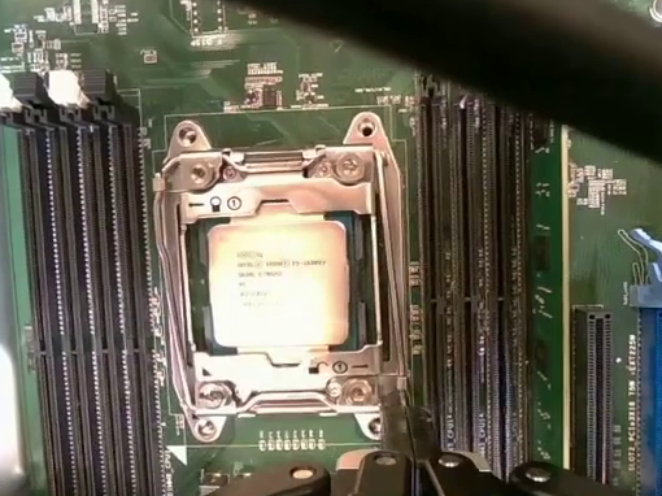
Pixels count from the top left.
true width of the chip ... 42mm
Euclidean distance the chip at (275, 281) to the circuit board at (273, 66) ... 66mm
the circuit board observed depth ... 157mm
